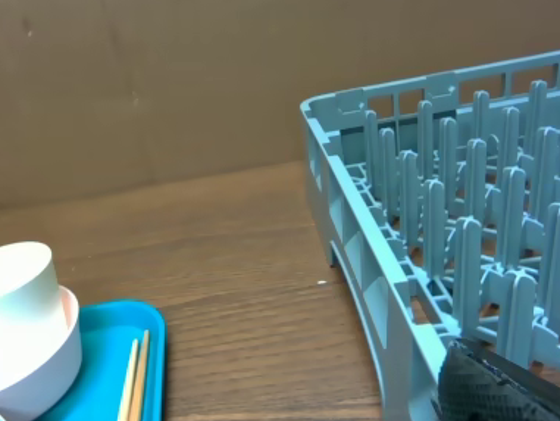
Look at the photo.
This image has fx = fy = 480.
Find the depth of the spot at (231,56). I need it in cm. 57cm.
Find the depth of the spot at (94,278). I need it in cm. 46cm.
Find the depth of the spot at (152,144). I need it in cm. 61cm.
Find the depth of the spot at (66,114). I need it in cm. 58cm.
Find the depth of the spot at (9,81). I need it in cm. 56cm.
